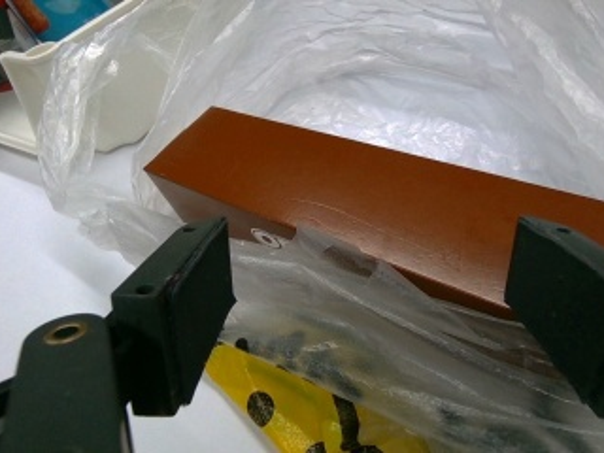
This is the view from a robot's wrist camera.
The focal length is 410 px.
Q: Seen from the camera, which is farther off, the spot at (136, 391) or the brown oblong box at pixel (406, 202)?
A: That's the brown oblong box at pixel (406, 202).
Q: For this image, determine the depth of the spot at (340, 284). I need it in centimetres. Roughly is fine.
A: Estimated at 13 centimetres.
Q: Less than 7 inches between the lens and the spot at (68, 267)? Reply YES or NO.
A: NO
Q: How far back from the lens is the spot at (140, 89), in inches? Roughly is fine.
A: The spot at (140, 89) sits about 11 inches away.
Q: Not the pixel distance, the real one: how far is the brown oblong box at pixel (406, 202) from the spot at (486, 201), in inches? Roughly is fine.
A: Roughly 1 inch in a straight line.
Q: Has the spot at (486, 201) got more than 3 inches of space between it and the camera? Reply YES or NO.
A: YES
